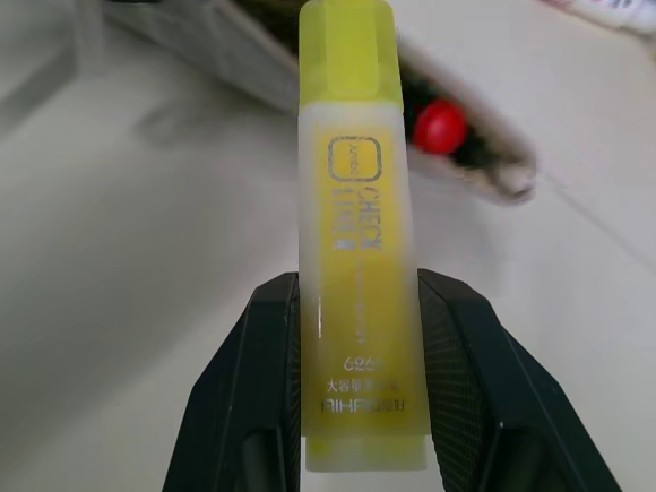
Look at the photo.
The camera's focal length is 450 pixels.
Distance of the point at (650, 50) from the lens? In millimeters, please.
477
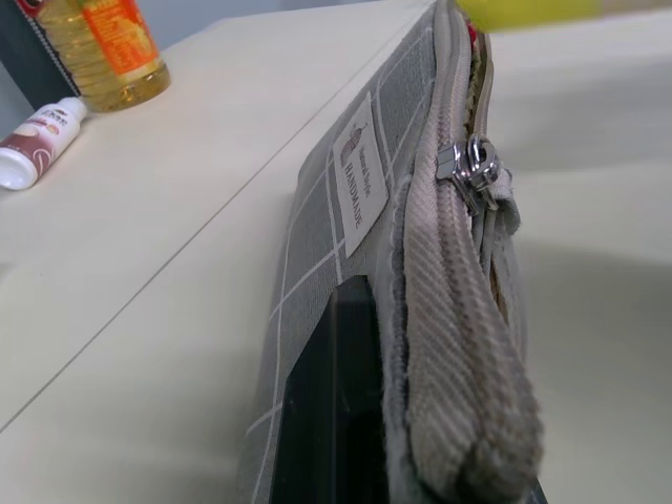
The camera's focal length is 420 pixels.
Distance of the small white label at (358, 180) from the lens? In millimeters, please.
128
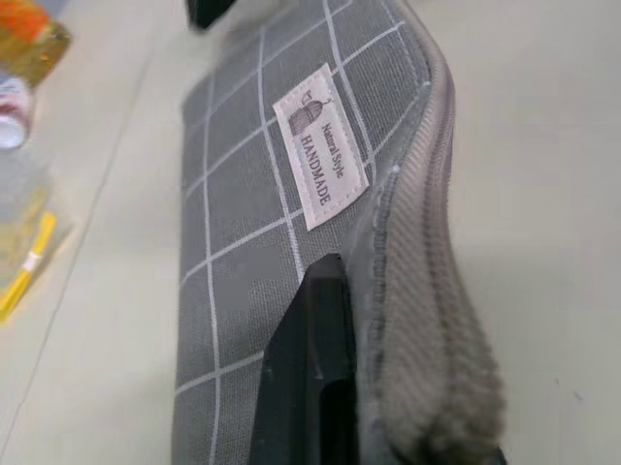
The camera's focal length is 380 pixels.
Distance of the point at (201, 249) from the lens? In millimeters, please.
155
